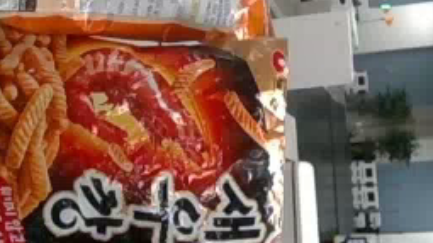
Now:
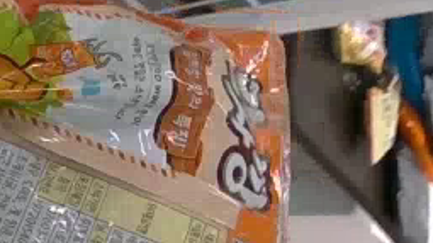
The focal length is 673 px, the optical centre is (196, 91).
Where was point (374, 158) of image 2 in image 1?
out of view
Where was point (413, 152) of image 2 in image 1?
out of view
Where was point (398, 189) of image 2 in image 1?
out of view
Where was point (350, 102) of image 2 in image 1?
out of view
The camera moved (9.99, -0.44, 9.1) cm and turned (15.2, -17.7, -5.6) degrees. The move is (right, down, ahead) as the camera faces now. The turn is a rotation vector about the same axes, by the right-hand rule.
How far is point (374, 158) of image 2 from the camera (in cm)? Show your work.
In image 1: out of view, so can't triangulate
Depth ≈ 129.6 cm
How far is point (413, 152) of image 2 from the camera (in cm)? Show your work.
In image 1: out of view, so can't triangulate
Depth ≈ 147.7 cm
